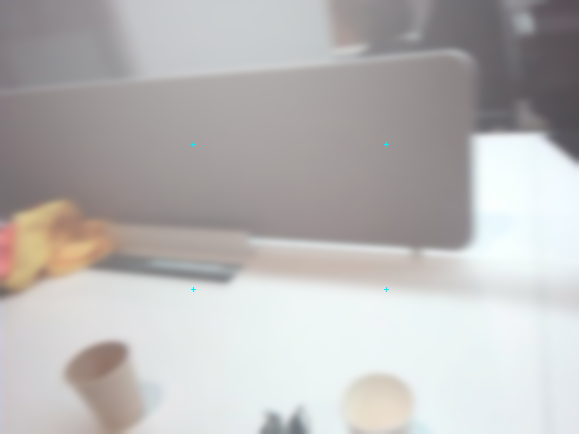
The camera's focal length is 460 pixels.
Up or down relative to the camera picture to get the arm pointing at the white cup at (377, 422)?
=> down
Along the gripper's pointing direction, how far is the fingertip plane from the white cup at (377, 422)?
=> 0.260 meters
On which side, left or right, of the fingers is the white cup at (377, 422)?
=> right
